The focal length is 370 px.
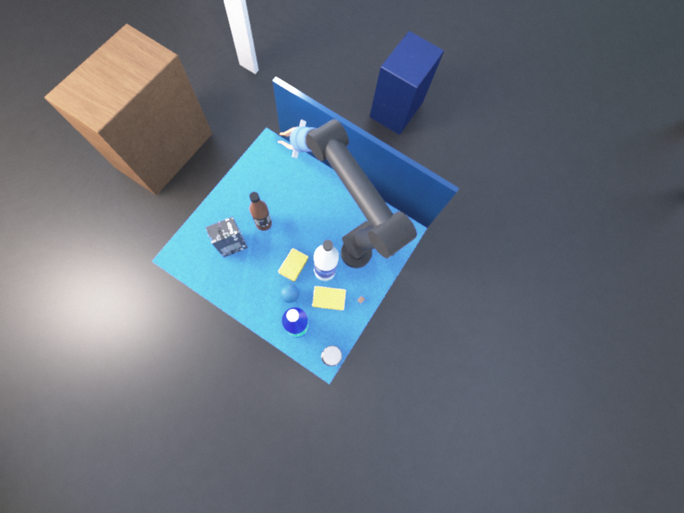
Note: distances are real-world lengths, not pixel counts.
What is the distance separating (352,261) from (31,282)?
6.537 feet

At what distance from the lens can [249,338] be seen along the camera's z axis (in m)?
2.140

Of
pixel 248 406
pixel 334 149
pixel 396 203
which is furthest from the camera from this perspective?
pixel 248 406

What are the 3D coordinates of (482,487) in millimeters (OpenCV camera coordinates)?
(755, 1241, 2010)

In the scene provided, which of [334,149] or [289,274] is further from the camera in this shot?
[289,274]

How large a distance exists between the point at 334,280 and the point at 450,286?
3.934 ft

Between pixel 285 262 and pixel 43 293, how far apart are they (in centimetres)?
172.1

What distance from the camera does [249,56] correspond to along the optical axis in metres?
2.506

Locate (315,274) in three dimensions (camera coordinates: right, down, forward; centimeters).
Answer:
(-9.1, 6.1, 130.9)

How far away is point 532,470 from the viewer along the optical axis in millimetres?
2051

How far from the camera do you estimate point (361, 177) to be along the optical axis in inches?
39.55

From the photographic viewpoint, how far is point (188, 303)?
217.0cm

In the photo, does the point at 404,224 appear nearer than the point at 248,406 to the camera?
Yes

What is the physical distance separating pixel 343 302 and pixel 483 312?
1.322 meters

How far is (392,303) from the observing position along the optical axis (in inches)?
88.71

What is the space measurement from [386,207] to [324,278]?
0.419m

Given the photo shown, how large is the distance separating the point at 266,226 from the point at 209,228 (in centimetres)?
21.2

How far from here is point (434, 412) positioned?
2.099 meters

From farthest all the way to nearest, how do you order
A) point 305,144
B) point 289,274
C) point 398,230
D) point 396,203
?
1. point 396,203
2. point 289,274
3. point 305,144
4. point 398,230

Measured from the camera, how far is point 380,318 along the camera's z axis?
2.224 metres

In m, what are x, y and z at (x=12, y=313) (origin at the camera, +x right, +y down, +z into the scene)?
(-1.836, 0.317, 2.087)

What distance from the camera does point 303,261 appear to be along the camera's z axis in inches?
51.60
